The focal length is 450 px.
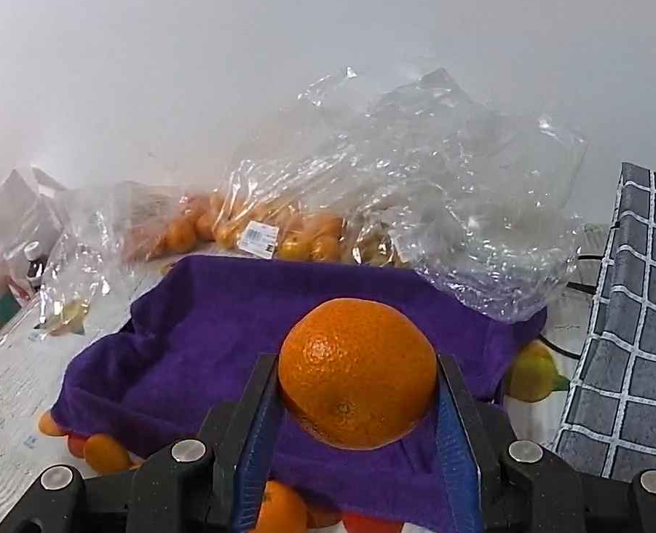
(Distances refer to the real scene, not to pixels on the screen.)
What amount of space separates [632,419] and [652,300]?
0.359 feet

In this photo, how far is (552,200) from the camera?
1.050ft

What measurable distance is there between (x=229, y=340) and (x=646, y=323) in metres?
0.357

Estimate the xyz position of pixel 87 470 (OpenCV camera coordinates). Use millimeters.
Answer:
(-194, 163, 295)

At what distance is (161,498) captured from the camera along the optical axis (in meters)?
0.066

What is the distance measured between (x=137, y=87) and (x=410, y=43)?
393mm

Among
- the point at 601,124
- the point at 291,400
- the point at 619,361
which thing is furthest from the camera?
the point at 601,124

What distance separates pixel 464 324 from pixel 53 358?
41.9 centimetres

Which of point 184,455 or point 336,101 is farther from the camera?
point 336,101

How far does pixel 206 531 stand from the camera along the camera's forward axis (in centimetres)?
6.7

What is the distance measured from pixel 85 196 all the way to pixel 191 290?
17.7cm

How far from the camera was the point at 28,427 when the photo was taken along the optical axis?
0.333m

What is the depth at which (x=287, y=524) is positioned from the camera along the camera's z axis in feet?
0.751

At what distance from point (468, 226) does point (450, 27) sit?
23.0cm

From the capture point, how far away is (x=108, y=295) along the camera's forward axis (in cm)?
50.2

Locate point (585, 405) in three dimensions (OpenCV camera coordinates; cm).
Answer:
(17.2, 9.6, 25.8)

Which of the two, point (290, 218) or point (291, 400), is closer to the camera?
point (291, 400)

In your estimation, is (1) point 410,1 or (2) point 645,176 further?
(1) point 410,1

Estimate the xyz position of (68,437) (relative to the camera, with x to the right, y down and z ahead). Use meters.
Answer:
(-0.228, 0.149, 0.323)

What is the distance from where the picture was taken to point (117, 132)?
63.5 cm

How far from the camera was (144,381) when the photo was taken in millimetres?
370

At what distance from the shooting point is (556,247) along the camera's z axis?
1.102 ft

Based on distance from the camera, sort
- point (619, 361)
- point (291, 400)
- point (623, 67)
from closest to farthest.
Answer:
point (291, 400) < point (619, 361) < point (623, 67)
